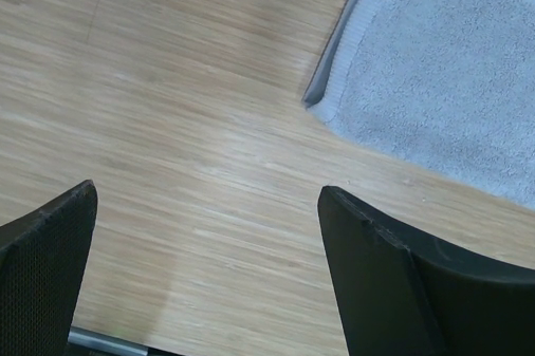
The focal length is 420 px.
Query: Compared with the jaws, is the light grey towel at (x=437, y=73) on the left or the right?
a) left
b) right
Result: b)
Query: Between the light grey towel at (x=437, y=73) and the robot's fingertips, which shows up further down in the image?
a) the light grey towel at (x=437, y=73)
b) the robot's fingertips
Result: b)
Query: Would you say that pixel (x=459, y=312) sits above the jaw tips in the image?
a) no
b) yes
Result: a)
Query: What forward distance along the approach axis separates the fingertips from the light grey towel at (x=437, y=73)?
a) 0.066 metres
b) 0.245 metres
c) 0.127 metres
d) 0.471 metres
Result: c)
